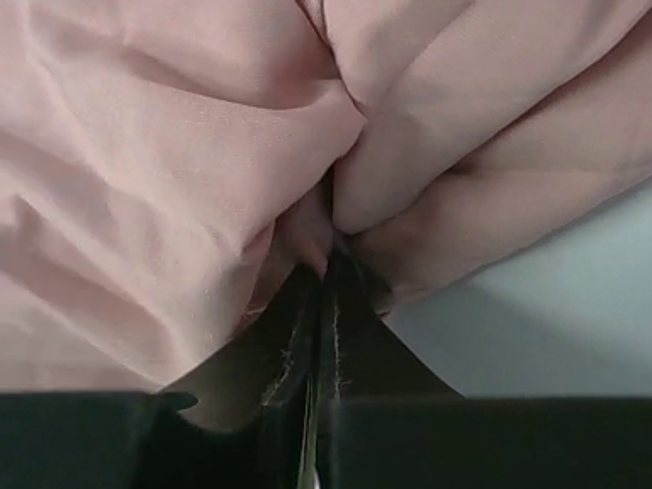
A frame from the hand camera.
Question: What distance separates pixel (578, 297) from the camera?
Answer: Around 11.0 centimeters

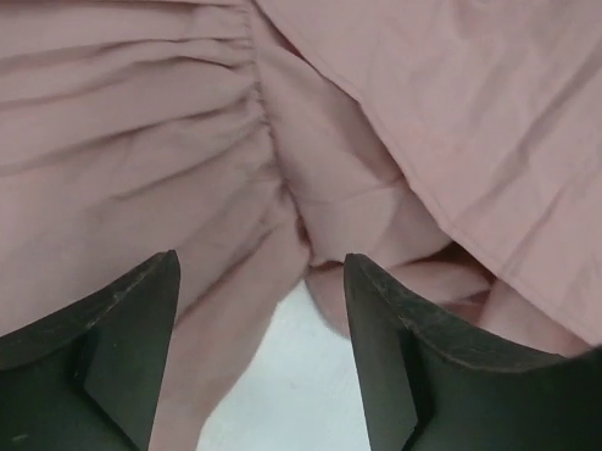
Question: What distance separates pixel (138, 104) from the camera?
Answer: Around 16.8 centimeters

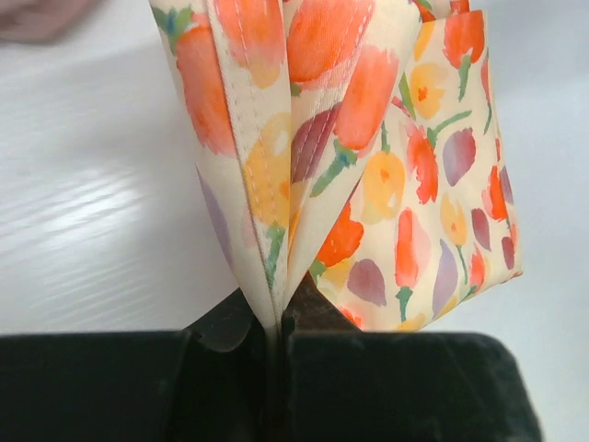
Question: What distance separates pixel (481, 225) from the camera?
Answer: Around 20.3 centimeters

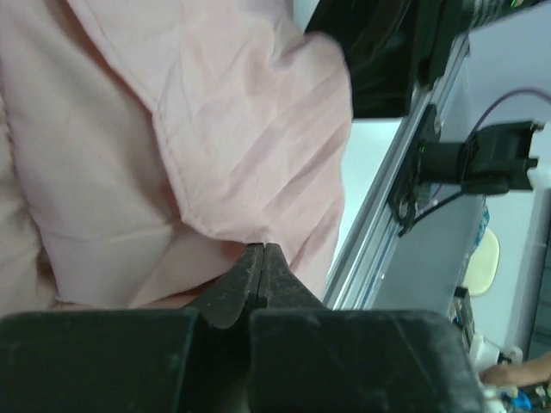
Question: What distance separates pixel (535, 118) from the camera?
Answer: Around 65.9 centimeters

